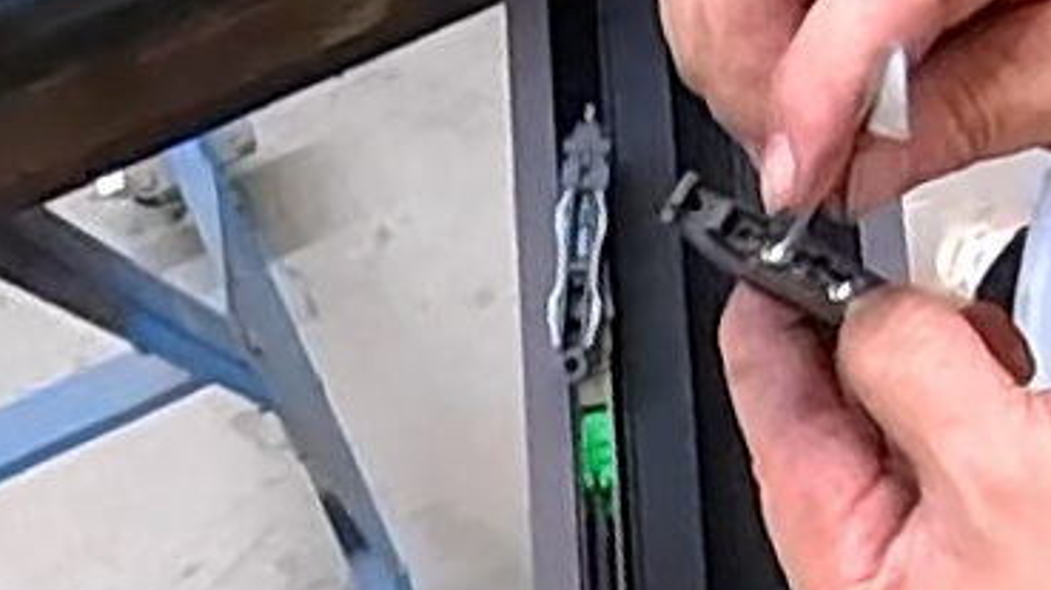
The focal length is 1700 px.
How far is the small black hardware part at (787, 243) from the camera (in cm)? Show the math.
Edge pixels: (673, 188), (871, 292)
Actual span ≈ 4.6 cm
Span in pixels = √((871 - 673)² + (292 - 188)²) = 224 px
Depth = focal length · actual span / span in pixels = 1700 · 4.6 / 224 = 34.9 cm
